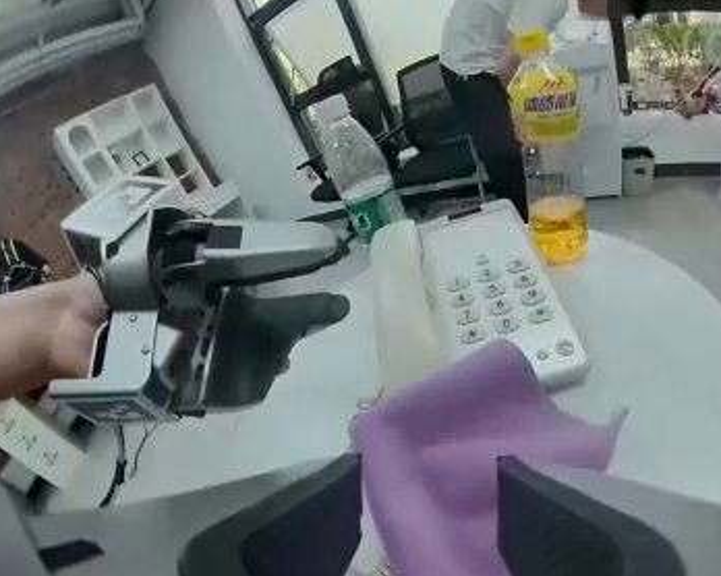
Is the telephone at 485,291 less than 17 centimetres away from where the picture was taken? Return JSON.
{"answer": false}
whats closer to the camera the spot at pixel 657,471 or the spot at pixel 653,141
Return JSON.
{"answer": "spot at pixel 657,471"}
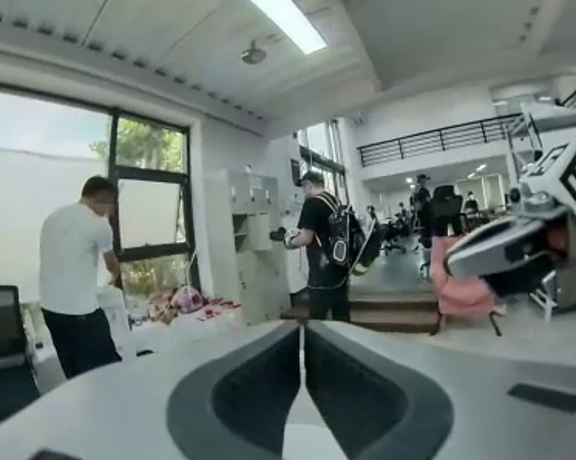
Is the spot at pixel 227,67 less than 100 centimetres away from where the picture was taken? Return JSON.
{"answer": false}
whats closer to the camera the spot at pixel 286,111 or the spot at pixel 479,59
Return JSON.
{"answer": "spot at pixel 479,59"}
